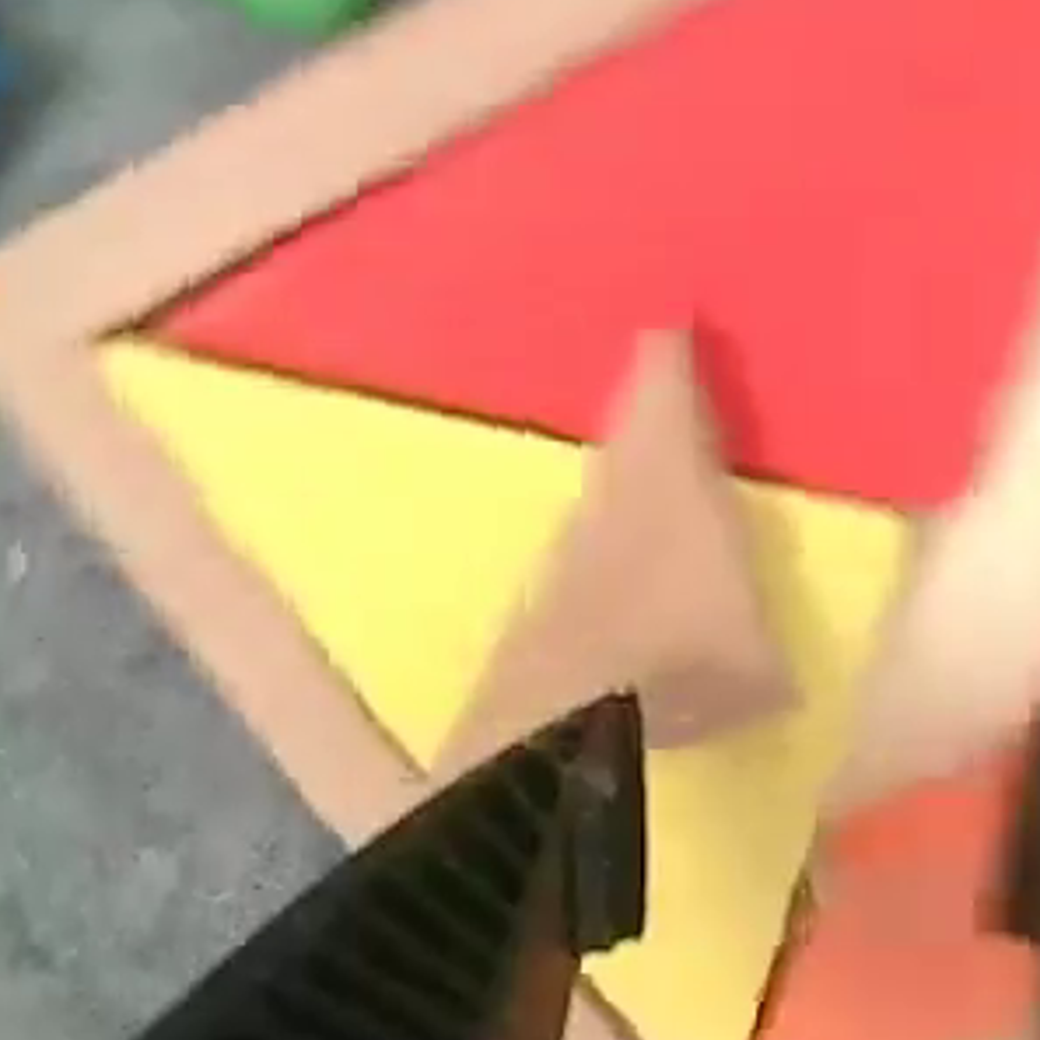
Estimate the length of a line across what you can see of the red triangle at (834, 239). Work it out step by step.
True span ~ 4.6 cm
Opposite edges: (702, 4), (967, 474)
Span in the image = sqrt((967 - 702)**2 + (474 - 4)**2) = 540 px
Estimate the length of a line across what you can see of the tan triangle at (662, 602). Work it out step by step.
True span ~ 2.3 cm
Opposite edges: (553, 549), (786, 664)
Span in the image = sqrt((786 - 553)**2 + (664 - 549)**2) = 260 px
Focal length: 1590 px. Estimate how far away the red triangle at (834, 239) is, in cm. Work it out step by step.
Distance = focal length * true span / span in the image = 1590 * 4.6 / 540 = 13.5 cm
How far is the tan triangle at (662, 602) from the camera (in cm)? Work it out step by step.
Distance = focal length * true span / span in the image = 1590 * 2.3 / 260 = 14.1 cm
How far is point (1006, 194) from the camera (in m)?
0.133
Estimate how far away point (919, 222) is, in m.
0.133
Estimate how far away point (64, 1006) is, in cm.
15.9
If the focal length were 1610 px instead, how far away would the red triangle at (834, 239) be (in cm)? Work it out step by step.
Distance = focal length * true span / span in the image = 1610 * 4.6 / 540 = 13.7 cm
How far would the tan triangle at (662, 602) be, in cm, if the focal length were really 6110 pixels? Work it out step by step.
Distance = focal length * true span / span in the image = 6110 * 2.3 / 260 = 54.0 cm
